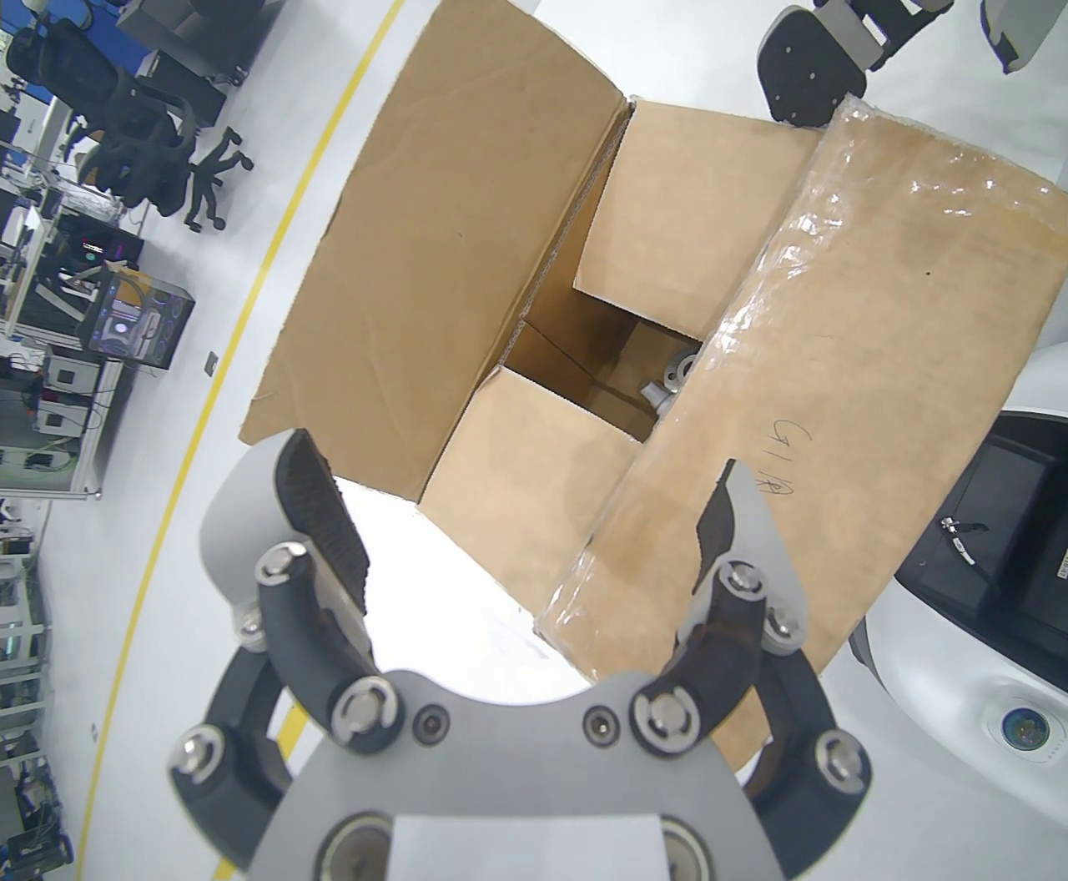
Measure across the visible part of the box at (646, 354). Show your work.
Real size ≈ 29.6 cm
Opposite edges: (528, 608), (756, 121)
Apparent size = √((756 - 528)² + (608 - 121)²) = 538 px
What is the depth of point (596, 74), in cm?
23.5
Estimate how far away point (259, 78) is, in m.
2.38
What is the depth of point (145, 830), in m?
1.95
